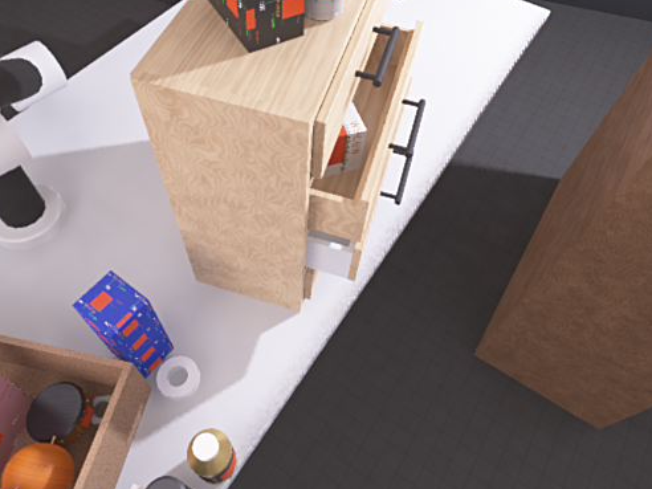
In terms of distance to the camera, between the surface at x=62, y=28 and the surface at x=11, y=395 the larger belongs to the surface at x=62, y=28.
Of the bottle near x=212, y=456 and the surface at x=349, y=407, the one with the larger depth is the surface at x=349, y=407.
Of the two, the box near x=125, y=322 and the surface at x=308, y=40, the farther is the box near x=125, y=322.
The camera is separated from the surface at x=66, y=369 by twenty-nine inches.
